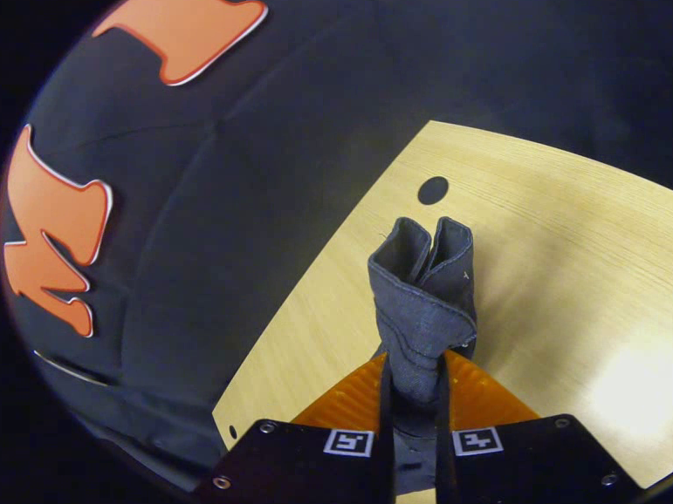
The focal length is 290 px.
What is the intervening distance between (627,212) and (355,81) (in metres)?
0.402

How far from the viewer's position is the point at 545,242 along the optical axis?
0.232m

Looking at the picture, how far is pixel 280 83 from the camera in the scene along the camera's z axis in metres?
0.297

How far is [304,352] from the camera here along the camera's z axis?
440 millimetres

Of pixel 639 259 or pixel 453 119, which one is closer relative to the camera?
pixel 639 259

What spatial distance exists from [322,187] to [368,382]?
36.7 centimetres

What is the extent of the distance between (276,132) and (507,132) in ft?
1.600

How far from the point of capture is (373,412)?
0.089m

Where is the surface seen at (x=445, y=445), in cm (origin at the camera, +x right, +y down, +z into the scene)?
(2.9, 7.2, 6.4)

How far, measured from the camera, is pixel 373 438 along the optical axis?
0.228 ft

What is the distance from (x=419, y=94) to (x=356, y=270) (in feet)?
1.152

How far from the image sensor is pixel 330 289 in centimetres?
45.5

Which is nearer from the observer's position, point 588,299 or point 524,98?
point 588,299

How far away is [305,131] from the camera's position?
0.357 m

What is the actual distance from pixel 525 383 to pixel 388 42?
1.726ft

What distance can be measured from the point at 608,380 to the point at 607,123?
615mm

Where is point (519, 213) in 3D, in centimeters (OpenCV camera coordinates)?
(21.0, -5.1, 27.1)

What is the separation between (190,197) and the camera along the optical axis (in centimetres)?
33.6

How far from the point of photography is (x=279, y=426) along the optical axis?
0.246 feet

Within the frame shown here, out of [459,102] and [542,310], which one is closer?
[542,310]

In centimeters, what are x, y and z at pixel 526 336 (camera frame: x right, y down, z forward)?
(17.4, 9.6, 21.0)
